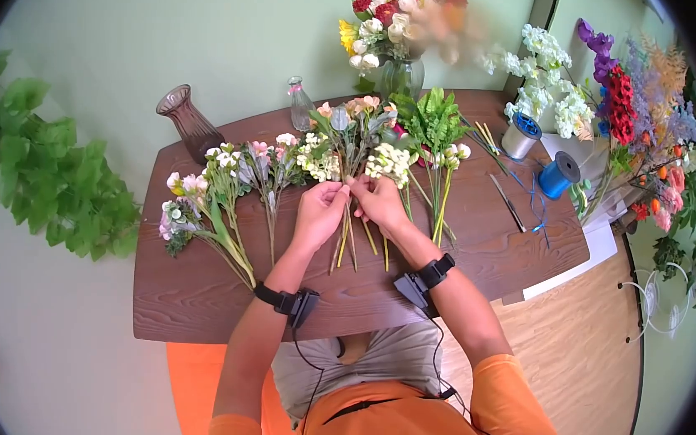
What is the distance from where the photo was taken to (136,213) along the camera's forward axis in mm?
583

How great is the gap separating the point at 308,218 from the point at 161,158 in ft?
2.005

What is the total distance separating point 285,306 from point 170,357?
81.5 centimetres

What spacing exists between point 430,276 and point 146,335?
25.41 inches

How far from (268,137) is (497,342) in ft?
2.189

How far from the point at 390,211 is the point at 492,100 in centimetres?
62.1

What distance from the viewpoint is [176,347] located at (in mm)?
736

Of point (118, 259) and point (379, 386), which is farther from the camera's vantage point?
point (118, 259)

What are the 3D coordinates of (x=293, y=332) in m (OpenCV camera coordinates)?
(-0.097, 0.206, 0.418)

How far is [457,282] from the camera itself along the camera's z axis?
0.356m

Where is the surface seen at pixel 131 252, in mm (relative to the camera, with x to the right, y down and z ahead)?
(-668, 104, 569)

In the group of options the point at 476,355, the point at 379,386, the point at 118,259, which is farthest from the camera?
the point at 118,259

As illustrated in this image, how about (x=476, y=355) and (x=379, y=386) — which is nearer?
(x=476, y=355)

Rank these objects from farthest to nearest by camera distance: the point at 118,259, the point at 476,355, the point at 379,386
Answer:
the point at 118,259 > the point at 379,386 > the point at 476,355

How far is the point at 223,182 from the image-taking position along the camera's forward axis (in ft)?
1.569

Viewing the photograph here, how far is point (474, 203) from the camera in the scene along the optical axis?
0.511 m

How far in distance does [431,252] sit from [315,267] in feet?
0.712

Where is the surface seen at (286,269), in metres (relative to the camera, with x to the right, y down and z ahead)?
(-0.093, 0.078, 0.372)

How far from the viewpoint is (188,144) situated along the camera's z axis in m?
0.537

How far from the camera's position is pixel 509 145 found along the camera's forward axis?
557 millimetres

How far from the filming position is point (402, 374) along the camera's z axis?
520 millimetres

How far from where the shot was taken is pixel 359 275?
46.4 centimetres
